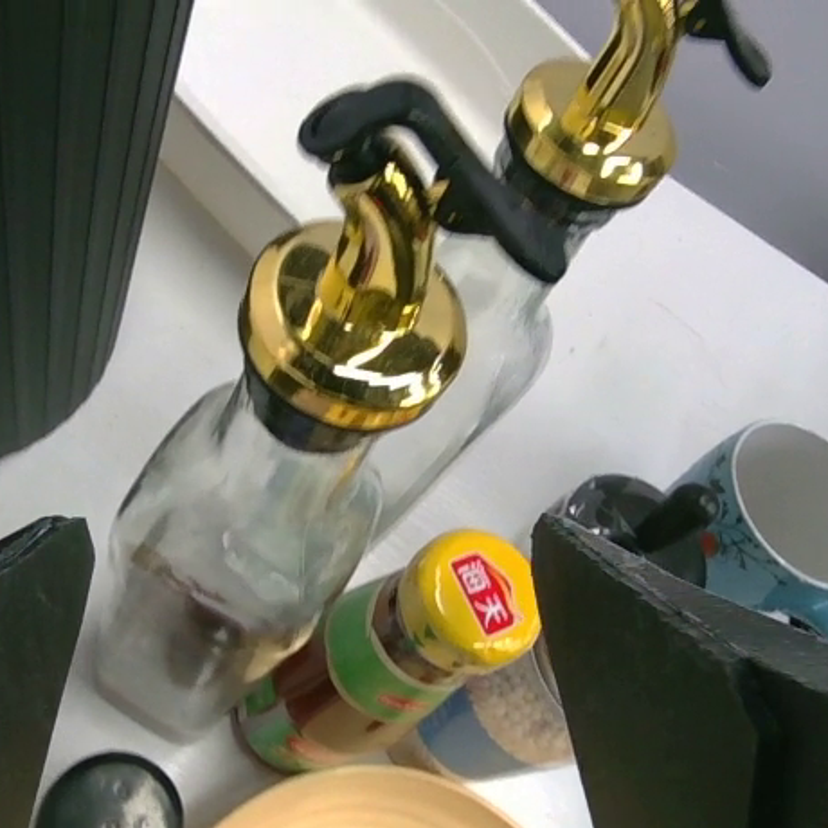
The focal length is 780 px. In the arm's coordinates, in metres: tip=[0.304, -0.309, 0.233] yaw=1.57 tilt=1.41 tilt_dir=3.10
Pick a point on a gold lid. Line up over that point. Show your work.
Gold lid: pixel (353, 337)
Where the gripper would land: (307, 536)
Error right in the picture ≈ -0.006 m, after correcting for the viewing angle (in raw pixels, the point is right of the landing spot)
Error up in the picture ≈ 0.011 m
Picture right, in the arm's axes = (cos(yaw), sin(yaw)) = (cos(1.57), sin(1.57)) = (0.001, 1.000)
Picture up, in the arm's axes = (-sin(yaw), cos(yaw)) = (-1.000, 0.001)
Move = error right × picture right + error up × picture up = -0.006 × (0.001, 1.000) + 0.011 × (-1.000, 0.001) = (-0.011, -0.006) m
New position = tip + move = (0.304, -0.309) + (-0.011, -0.006) = (0.293, -0.315) m
Distance to move = √((-0.011)² + (-0.006)²) = 0.013 m
Lined up to begin with (within 0.02 m)? 0.013 < 0.02, so yes
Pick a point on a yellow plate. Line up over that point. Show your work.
Yellow plate: pixel (375, 814)
Where the gripper would land: (307, 536)
Error right in the picture ≈ 0.082 m
Error up in the picture ≈ -0.032 m
Picture right, in the arm's axes = (cos(yaw), sin(yaw)) = (cos(1.57), sin(1.57)) = (0.001, 1.000)
Picture up, in the arm's axes = (-sin(yaw), cos(yaw)) = (-1.000, 0.001)
Move = error right × picture right + error up × picture up = 0.082 × (0.001, 1.000) + (-0.032) × (-1.000, 0.001) = (0.032, 0.082) m
New position = tip + move = (0.304, -0.309) + (0.032, 0.082) = (0.336, -0.227) m
Distance to move = √(0.032² + 0.082²) = 0.088 m
Lined up to begin with (within 0.02 m)? 0.088 ≥ 0.02, so no
